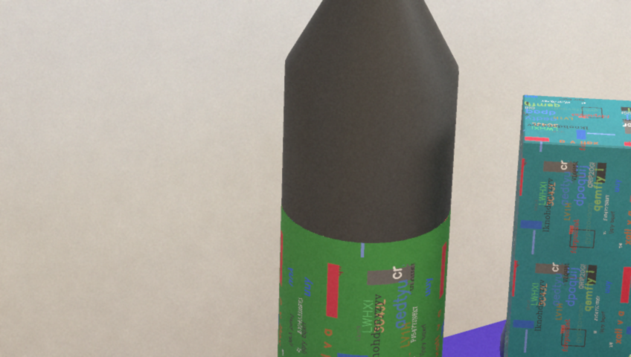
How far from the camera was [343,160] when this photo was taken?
121.6cm

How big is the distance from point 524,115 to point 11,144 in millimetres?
421

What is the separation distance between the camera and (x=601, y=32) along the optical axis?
1754 mm

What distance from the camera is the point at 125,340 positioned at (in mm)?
1646

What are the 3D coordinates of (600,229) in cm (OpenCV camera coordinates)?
(14.2, 2.5, 122.7)

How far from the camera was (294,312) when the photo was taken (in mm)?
1275

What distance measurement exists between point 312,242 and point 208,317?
439 millimetres

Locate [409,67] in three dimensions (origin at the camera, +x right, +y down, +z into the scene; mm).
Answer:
(46, -54, 1204)

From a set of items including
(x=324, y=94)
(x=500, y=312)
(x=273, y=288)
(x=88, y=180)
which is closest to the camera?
(x=324, y=94)

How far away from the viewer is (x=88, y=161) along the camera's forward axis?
5.150 ft

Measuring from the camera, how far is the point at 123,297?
1630mm

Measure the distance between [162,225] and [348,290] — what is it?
392mm

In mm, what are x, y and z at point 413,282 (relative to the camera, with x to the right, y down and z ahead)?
(50, 53, 1254)

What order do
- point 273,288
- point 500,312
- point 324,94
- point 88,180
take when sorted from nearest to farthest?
point 324,94 < point 88,180 < point 273,288 < point 500,312

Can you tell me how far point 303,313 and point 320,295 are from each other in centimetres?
1.8

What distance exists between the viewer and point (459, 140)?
172.7 centimetres

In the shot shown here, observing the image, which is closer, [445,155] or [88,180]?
[445,155]

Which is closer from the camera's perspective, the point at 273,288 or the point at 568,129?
the point at 568,129

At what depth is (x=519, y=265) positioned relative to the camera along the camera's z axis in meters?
1.239

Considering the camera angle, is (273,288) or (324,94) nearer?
(324,94)

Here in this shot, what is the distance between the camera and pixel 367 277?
124.4cm

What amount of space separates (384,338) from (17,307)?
39.8 centimetres

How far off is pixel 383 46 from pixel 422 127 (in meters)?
0.046
